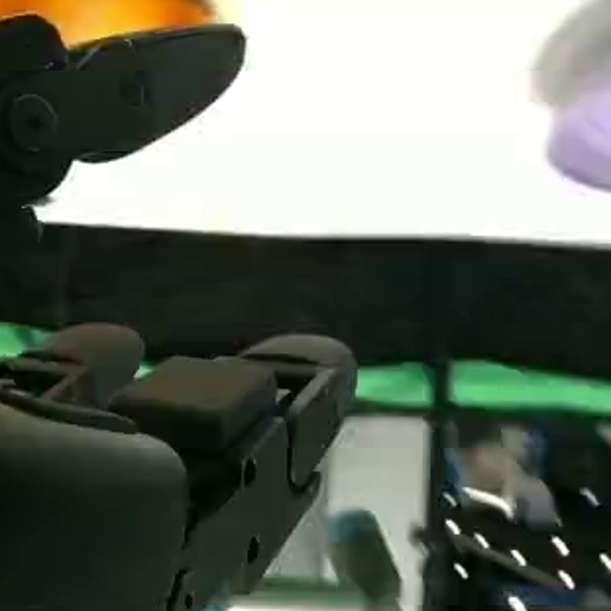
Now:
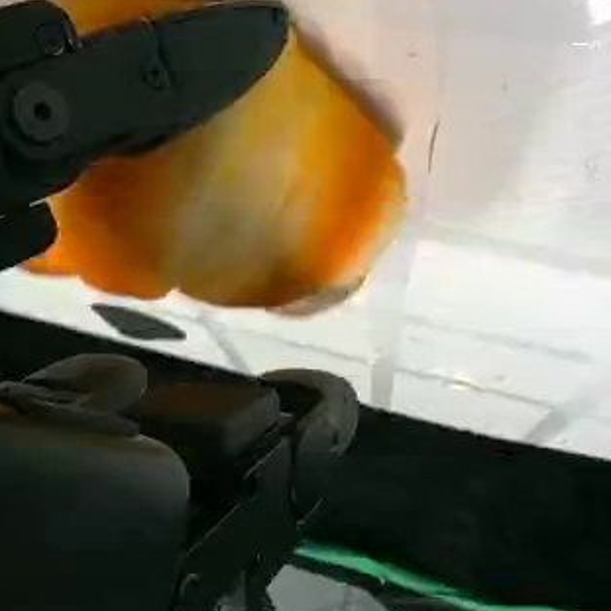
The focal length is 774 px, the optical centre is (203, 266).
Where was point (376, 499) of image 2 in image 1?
[223, 321]
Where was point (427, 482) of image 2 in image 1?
[261, 298]
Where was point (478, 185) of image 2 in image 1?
[254, 48]
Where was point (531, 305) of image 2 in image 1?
[303, 123]
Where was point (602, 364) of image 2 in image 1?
[356, 157]
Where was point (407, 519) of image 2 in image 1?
[250, 330]
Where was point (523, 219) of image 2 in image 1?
[284, 65]
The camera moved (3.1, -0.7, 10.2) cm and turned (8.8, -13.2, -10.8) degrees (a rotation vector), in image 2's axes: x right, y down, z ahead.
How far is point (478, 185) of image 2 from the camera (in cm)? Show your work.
Match in image 1: (254, 48)
Lens distortion: small
Corrected for the turn = (254, 48) rotated by (-8.8, 13.2, 10.8) degrees = (464, 195)
Parallax in x = 464 - 478 = -14 px
Pixels from centre = 464 - 203 = 261 px
Depth = (focal length * move right - pixels from centre * move ahead) / parallax = (774 * 3.1 - 261 * 10.2) / (-14) = (2399.4 - 2662.2) / (-14) = -262.8 / (-14) = 18.8 cm
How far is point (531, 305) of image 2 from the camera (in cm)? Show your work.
Match in image 1: (303, 123)
Lens distortion: small
Corrected for the turn = (303, 123) rotated by (-8.8, 13.2, 10.8) degrees = (505, 278)
Parallax in y = 278 - 305 = -27 px
Pixels from centre = 278 - 266 = 12 px
Depth = (focal length * move down - pixels from centre * move ahead) / parallax = (774 * (-0.7) - 12 * 10.2) / (-27) = (-541.8 - 122.4) / (-27) = -664.2 / (-27) = 24.6 cm
